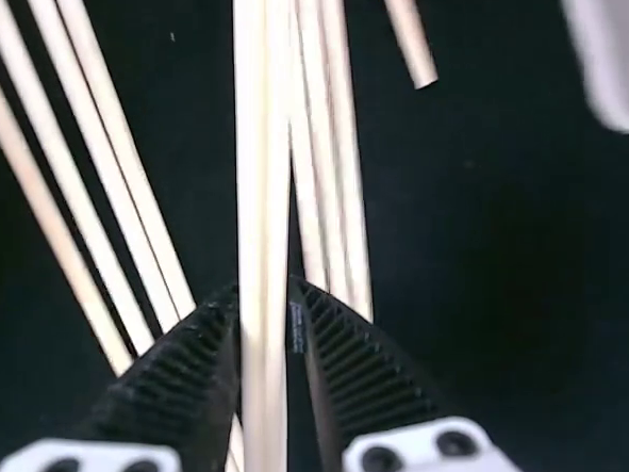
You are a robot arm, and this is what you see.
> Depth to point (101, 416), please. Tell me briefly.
About 8.3 cm.
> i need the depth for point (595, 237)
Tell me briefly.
It's 15.9 cm away.
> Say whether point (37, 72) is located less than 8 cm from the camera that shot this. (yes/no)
No
